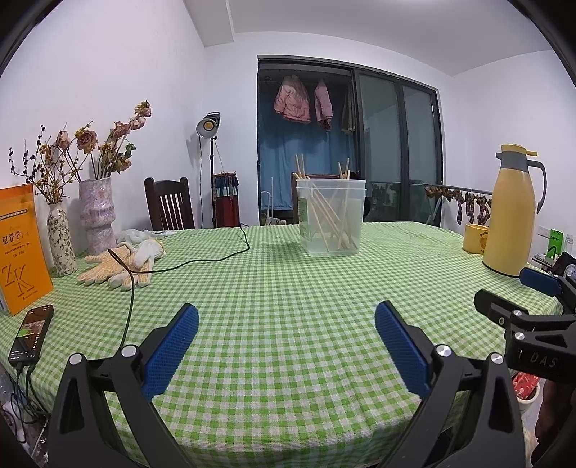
### Which one is farther, camera-wise: the spot at (281, 242) or the green checked table at (274, 288)?
The spot at (281, 242).

### At what distance from the camera does the yellow mug at (475, 238) appear, in cm?
46.6cm.

### Is the spot at (416, 150) farther from the camera than the spot at (220, 400)? True or false?
True.

### Quick check: how far is the green checked table at (274, 288) from the yellow mug at (475, 238), in cm?
58.8cm.

### For this photo, is the spot at (232, 144) or the spot at (295, 350) closer to the camera?
The spot at (295, 350).

### What's the distance to the spot at (225, 223) from the camera position, in cm?
186.8cm.

